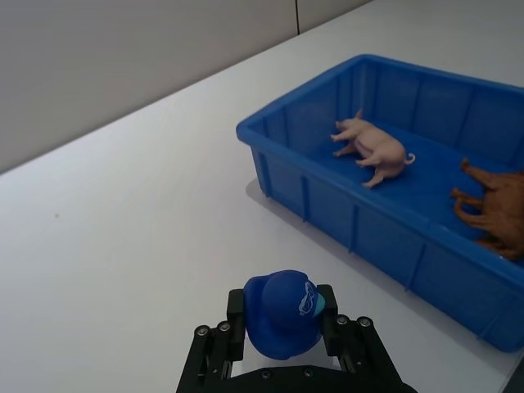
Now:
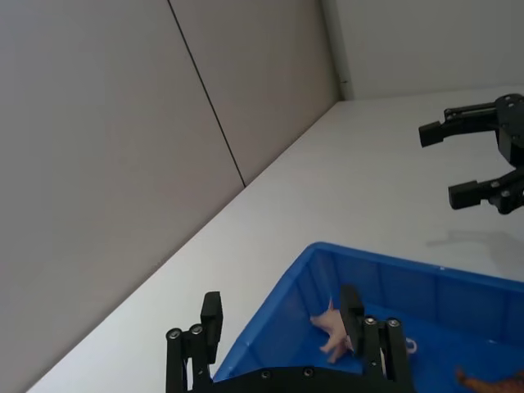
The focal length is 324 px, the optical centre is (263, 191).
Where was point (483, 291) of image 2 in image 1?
[519, 104]
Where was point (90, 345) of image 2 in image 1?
[130, 124]
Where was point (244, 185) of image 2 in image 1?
[298, 33]
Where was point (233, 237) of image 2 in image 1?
[276, 72]
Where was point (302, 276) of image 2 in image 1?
[345, 75]
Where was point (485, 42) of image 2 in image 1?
out of view
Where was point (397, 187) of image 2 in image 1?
[456, 56]
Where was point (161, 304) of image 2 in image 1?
[198, 107]
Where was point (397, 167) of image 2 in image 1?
[462, 41]
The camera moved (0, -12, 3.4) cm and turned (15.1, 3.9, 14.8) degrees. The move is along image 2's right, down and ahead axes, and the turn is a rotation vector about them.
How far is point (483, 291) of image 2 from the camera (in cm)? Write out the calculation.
In image 1: (519, 104)
Lens distortion: small
Corrected for the turn = (519, 104) rotated by (-15.1, -3.9, -14.8) degrees = (456, 139)
Parallax in y = 139 − 291 = -152 px
Pixels from centre = 139 − 191 = -52 px
Depth = (focal length × move down − pixels from centre × move ahead) / parallax = (324 × (-12) − (-52) × 3.4) / (-152) = (-3888 − (-176.8)) / (-152) = -3711.2 / (-152) = 24.4 cm
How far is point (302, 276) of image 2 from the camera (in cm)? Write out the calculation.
In image 1: (345, 75)
Lens distortion: small
Corrected for the turn = (345, 75) rotated by (-15.1, -3.9, -14.8) degrees = (298, 152)
Parallax in y = 152 − 276 = -124 px
Pixels from centre = 152 − 191 = -39 px
Depth = (focal length × move down − pixels from centre × move ahead) / parallax = (324 × (-12) − (-39) × 3.4) / (-124) = (-3888 − (-132.6)) / (-124) = -3755.4 / (-124) = 30.3 cm
